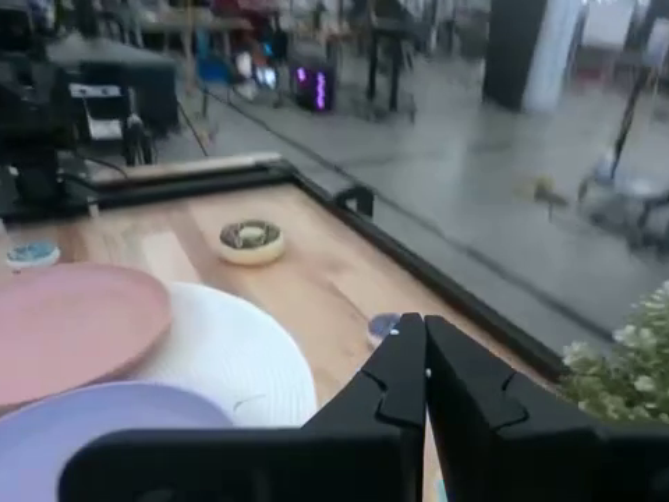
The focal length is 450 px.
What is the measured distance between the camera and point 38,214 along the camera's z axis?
2.041 feet

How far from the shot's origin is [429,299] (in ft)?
1.674

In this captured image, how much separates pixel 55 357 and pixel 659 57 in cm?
384.6

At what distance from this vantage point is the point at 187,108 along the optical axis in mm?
3816

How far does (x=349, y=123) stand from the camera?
4.030 m

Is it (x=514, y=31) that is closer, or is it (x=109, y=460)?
(x=109, y=460)

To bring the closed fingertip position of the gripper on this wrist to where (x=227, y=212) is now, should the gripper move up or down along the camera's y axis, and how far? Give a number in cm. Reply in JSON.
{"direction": "up", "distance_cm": 7.6}

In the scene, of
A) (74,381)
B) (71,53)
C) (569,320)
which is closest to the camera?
(74,381)

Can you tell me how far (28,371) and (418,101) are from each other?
4.743 m

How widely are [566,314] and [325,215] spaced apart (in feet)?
5.057

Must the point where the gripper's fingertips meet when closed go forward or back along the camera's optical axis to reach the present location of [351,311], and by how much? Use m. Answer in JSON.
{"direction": "forward", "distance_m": 0.375}

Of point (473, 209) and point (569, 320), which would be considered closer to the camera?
point (569, 320)

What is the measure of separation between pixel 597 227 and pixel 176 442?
2.989 meters

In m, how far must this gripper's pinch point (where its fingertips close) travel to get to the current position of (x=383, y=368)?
0.034

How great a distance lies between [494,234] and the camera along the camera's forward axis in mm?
2434

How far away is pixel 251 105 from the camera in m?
4.139

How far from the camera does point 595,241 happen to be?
7.949ft

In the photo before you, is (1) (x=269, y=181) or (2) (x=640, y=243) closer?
(1) (x=269, y=181)

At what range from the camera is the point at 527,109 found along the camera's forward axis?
4.382 metres

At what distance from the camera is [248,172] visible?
79.4 cm

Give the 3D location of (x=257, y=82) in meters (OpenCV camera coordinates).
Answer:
(-0.709, -1.563, 4.311)

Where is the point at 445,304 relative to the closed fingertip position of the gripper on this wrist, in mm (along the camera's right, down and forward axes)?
(103, 41, 392)

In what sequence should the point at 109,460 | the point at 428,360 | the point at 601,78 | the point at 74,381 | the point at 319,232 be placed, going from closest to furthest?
the point at 109,460 < the point at 428,360 < the point at 74,381 < the point at 319,232 < the point at 601,78

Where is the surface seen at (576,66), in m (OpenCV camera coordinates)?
(2.139, -1.638, 3.815)

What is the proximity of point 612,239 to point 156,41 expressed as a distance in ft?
12.400

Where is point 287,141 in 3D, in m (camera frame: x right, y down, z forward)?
(-0.338, -0.811, 3.419)

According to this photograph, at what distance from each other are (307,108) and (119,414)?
4195 millimetres
